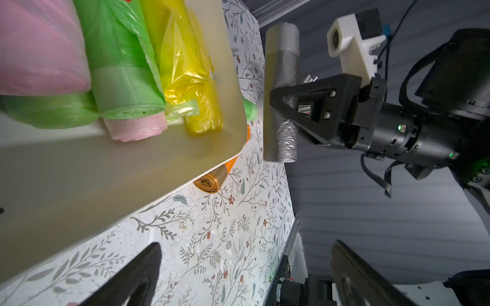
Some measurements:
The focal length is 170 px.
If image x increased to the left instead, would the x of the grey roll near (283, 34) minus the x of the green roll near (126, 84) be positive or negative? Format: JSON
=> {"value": "negative"}
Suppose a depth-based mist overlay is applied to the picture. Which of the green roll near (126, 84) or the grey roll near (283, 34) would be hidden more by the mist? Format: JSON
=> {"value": "the grey roll"}
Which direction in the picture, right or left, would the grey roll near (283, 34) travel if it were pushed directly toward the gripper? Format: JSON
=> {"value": "left"}
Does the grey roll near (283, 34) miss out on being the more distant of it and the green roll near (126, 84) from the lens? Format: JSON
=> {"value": "no"}
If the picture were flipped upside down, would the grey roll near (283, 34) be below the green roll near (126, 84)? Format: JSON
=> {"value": "yes"}
